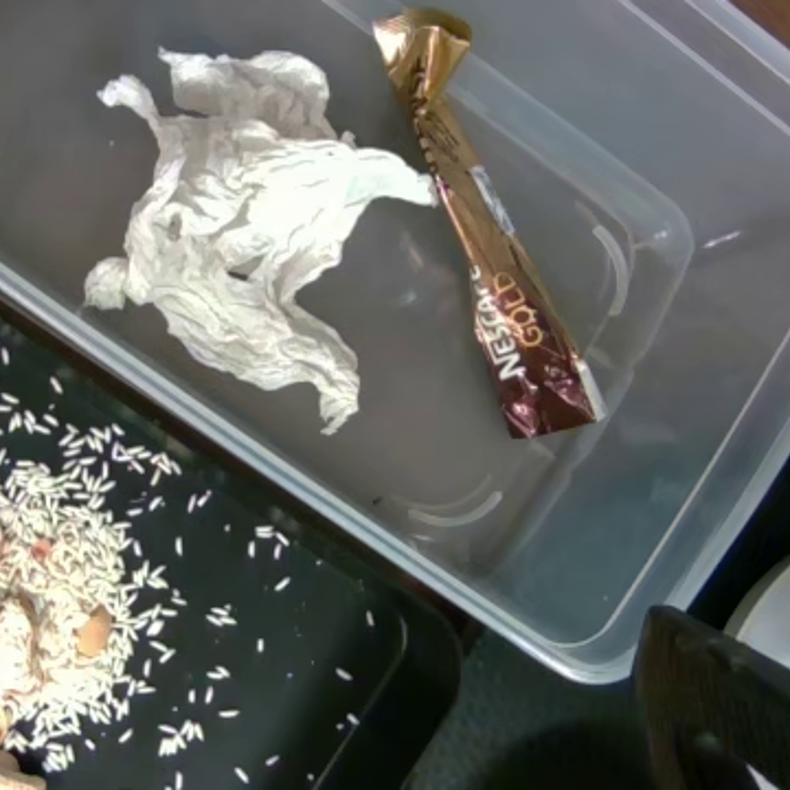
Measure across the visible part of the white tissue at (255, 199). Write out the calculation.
Actual size ≈ 11.5 cm
Edge pixels: (180, 341), (324, 72)
Apparent size = √((324 − 180)² + (341 − 72)²) = 305 px
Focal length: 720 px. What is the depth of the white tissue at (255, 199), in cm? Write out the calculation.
Distance = focal length × actual size / apparent size = 720 × 11.5 / 305 = 27.1 cm
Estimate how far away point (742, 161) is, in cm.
24.4
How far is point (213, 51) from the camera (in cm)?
29.1
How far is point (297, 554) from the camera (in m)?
0.284
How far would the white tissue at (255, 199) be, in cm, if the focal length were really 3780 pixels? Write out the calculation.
Distance = focal length × actual size / apparent size = 3780 × 11.5 / 305 = 142.5 cm
